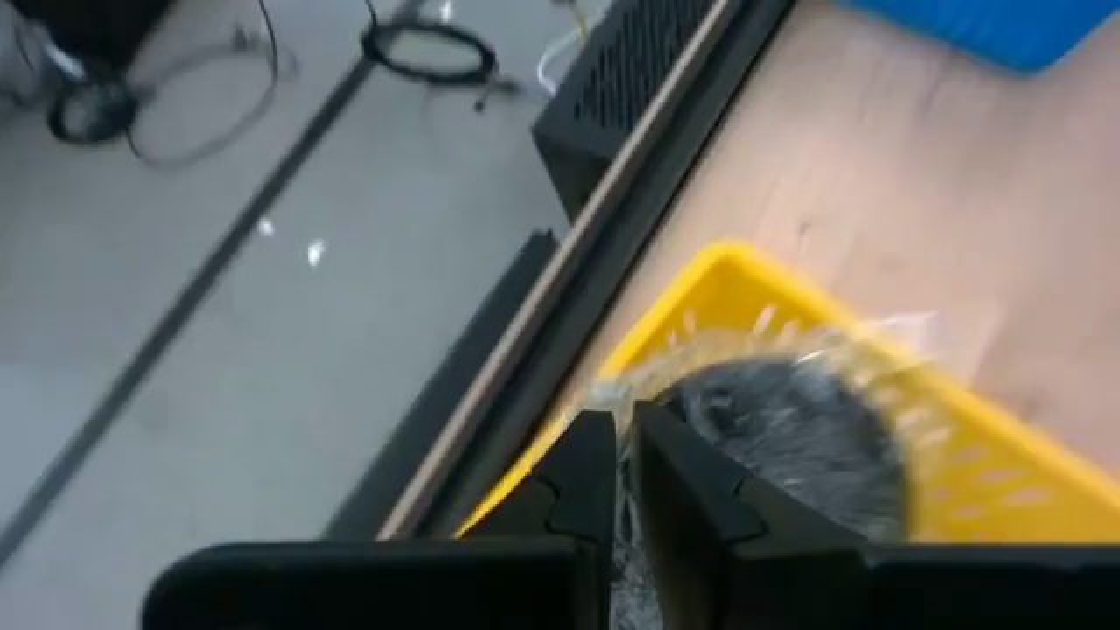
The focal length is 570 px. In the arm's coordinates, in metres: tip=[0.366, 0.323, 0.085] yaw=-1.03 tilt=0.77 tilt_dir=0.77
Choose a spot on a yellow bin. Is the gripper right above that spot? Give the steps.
Yellow bin: at (980, 462)
Where the gripper would land: (651, 478)
Gap right in the picture ≈ 0.076 m
Gap up in the picture ≈ -0.005 m (as if seen from straight overhead; perspective puts the point's pixel above the landing spot)
Picture right, in the arm's axes = (cos(yaw), sin(yaw)) = (cos(-1.03), sin(-1.03)) = (0.515, -0.857)
Picture up, in the arm's axes = (-sin(yaw), cos(yaw)) = (0.857, 0.515)
Move = gap right · picture right + gap up · picture up = 0.076 · (0.515, -0.857) + (-0.005) · (0.857, 0.515) = (0.035, -0.068) m
Goal = tip + move = (0.366, 0.323) + (0.035, -0.068) = (0.401, 0.255) m
Distance to move = √(0.035² + (-0.068)²) = 0.076 m
Lined up (within 0.02 m)? 0.076 ≥ 0.02, so no
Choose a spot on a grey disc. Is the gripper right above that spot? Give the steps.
Grey disc: at (797, 440)
Where the gripper would land: (651, 478)
Gap right in the picture ≈ 0.036 m
Gap up in the picture ≈ -0.001 m
Picture right, in the arm's axes = (cos(yaw), sin(yaw)) = (cos(-1.03), sin(-1.03)) = (0.515, -0.857)
Picture up, in the arm's axes = (-sin(yaw), cos(yaw)) = (0.857, 0.515)
Move = gap right · picture right + gap up · picture up = 0.036 · (0.515, -0.857) + (-0.001) · (0.857, 0.515) = (0.018, -0.031) m
Goal = tip + move = (0.366, 0.323) + (0.018, -0.031) = (0.384, 0.292) m
Distance to move = √(0.018² + (-0.031)²) = 0.036 m
Lined up (within 0.02 m)? 0.036 ≥ 0.02, so no
